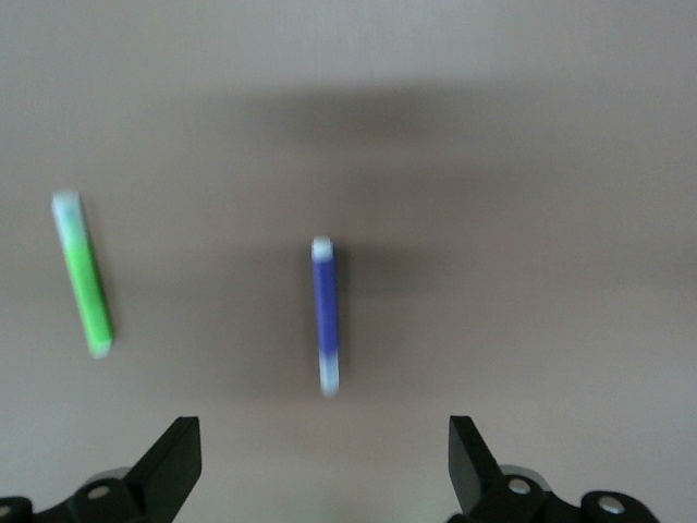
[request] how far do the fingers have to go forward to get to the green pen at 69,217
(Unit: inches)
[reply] 5.4 inches
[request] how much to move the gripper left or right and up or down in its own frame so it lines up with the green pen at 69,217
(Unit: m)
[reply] left by 0.189 metres, up by 0.085 metres
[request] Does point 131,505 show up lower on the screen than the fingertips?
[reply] yes
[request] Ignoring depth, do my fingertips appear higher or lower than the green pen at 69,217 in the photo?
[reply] lower
